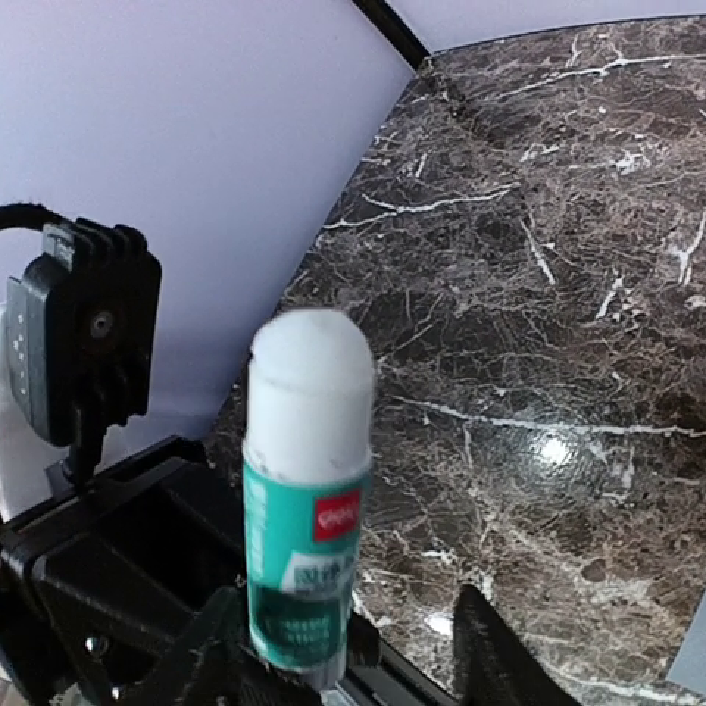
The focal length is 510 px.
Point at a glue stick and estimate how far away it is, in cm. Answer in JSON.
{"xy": [311, 371], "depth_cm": 7.9}
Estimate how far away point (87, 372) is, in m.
0.114
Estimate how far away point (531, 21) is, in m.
0.558
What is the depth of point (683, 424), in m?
0.277
